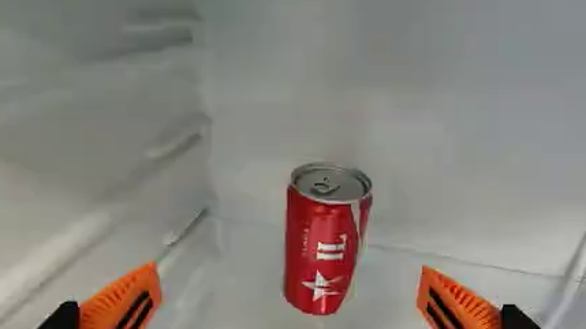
The red can at column 327, row 194 measures 51 mm across.
In real life, the red can at column 327, row 194 is about 109 mm long.
The direct distance between the fridge at column 99, row 53 and the red can at column 327, row 194 works out to 156 mm.
